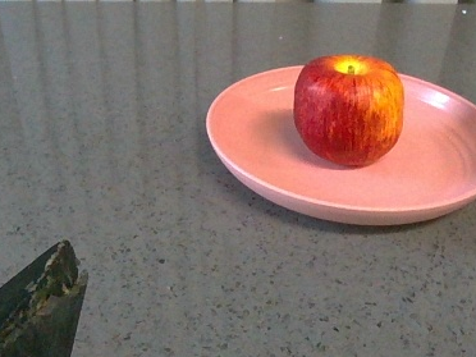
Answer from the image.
Moving the plate at (448, 158) the least distance sideways to touch a side border, which border, left or right, would it touch?
=> right
If the robot shifts sideways to the camera's left, does it go away from or toward the apple at (348, 95)?
=> away from
For someone facing the lens head-on, which arm, left or right, could reach the apple at (348, 95) without crossing their body?
=> left
Pulling the plate at (448, 158) toward the side edge of the photo it's closest to: left or right?
=> right
